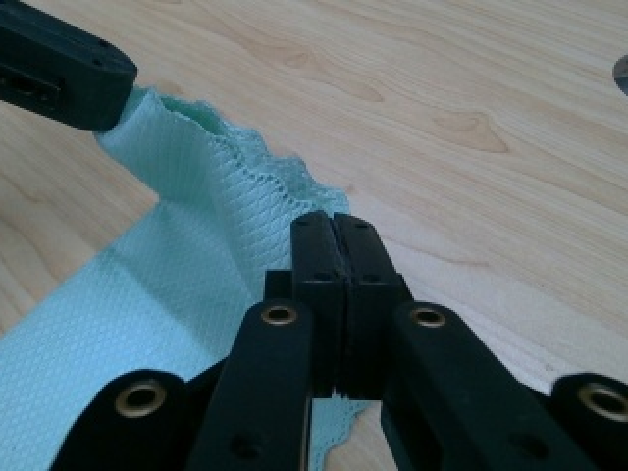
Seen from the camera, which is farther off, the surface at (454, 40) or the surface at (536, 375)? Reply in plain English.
I'd go with the surface at (454, 40).
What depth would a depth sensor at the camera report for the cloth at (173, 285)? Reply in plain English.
17.5 cm, roughly.
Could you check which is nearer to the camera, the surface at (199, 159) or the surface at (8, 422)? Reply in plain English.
Going with the surface at (199, 159).
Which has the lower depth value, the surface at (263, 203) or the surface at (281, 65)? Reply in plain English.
Looks like the surface at (263, 203).
